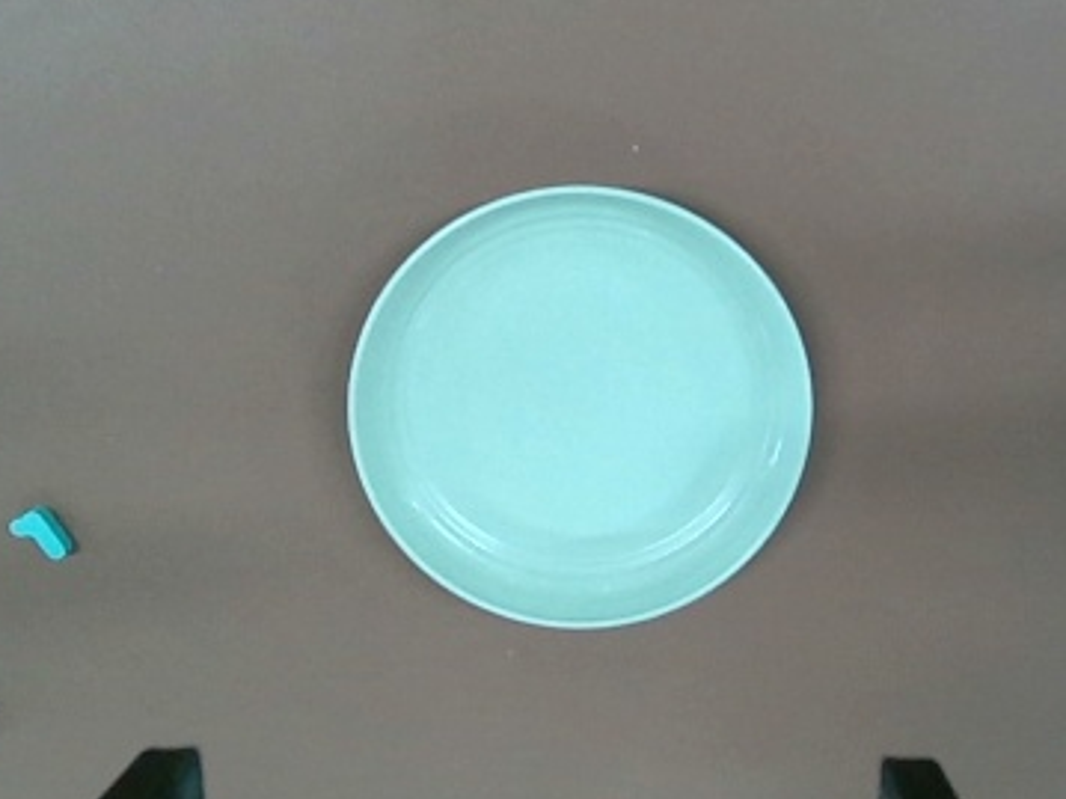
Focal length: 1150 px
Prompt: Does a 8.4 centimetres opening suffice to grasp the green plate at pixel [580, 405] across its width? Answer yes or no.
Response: no

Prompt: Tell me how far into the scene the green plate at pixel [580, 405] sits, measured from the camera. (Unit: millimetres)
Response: 512

